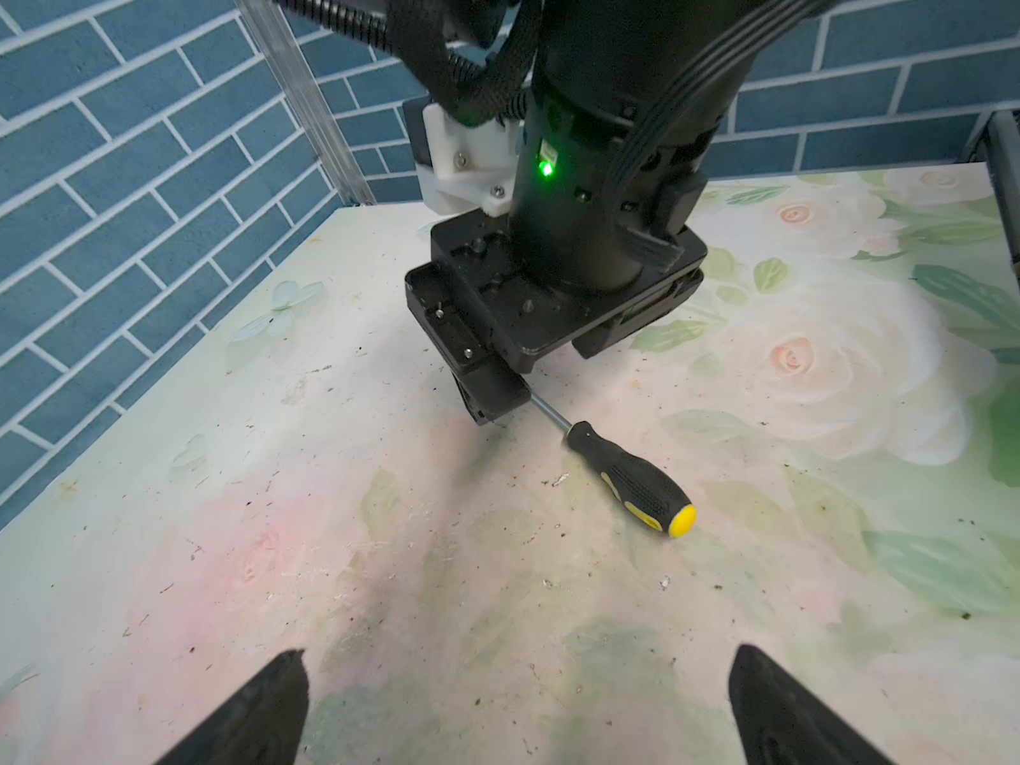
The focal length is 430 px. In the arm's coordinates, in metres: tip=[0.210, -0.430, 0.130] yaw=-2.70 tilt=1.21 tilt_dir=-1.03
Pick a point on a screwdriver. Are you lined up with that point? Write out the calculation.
Screwdriver: at (642, 487)
Where the gripper would land if lowered vertically: (586, 731)
Gap right in the image: about 0.042 m
Gap up in the image: about 0.091 m
Image right, in the arm's axes = (cos(yaw), sin(yaw)) = (cos(-2.70), sin(-2.70)) = (-0.904, -0.427)
Image up, in the arm's axes = (-sin(yaw), cos(yaw)) = (0.427, -0.904)
Move = gap right * image right + gap up * image up = 0.042 * (-0.904, -0.427) + 0.091 * (0.427, -0.904) = (0.001, -0.100) m
Target = tip + move = (0.210, -0.430) + (0.001, -0.100) = (0.211, -0.530) m
Distance to move = sqrt(0.001^2 + (-0.100)^2) = 0.100 m
Lined up (within 0.02 m)? 0.100 >= 0.02, so no
